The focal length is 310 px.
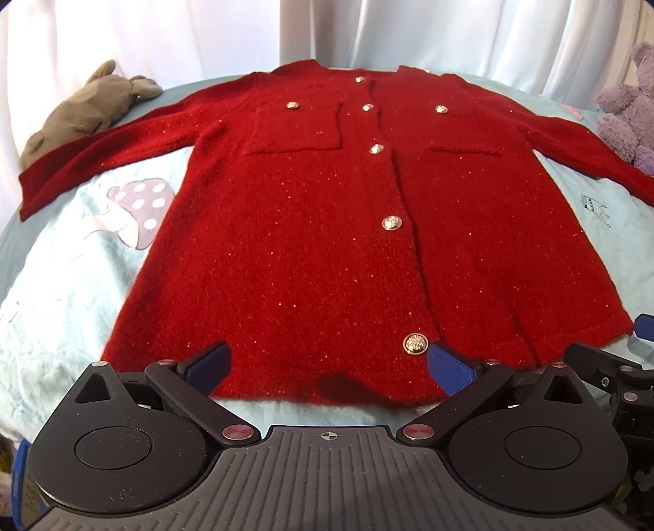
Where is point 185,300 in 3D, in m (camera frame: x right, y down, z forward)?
(-0.113, 0.023, 0.225)

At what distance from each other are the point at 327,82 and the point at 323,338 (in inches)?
16.77

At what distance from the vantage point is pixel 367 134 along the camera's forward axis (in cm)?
34.2

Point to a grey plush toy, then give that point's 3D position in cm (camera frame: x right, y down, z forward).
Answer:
(90,110), at (-44.3, -30.1, 38.3)

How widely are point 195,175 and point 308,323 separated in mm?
210

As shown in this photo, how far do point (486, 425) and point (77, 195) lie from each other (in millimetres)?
495

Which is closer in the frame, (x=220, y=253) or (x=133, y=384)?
(x=133, y=384)

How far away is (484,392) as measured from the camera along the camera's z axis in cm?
7.4

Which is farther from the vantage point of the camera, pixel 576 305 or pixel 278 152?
pixel 278 152

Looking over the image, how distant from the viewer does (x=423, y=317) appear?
8.21 inches

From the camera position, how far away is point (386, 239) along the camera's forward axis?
248 mm

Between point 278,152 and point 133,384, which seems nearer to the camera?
point 133,384

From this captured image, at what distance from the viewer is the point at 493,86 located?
467mm

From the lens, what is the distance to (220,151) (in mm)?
327

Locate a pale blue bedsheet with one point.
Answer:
(61, 294)

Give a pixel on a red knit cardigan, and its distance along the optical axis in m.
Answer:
(311, 253), 0.247 m

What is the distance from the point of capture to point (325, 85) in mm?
432

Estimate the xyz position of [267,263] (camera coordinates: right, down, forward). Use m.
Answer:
(-0.047, -0.006, 0.244)

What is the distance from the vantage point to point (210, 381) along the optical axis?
4.40 inches

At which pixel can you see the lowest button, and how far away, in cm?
(415, 344), 19.6 cm

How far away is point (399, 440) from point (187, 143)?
1.380ft
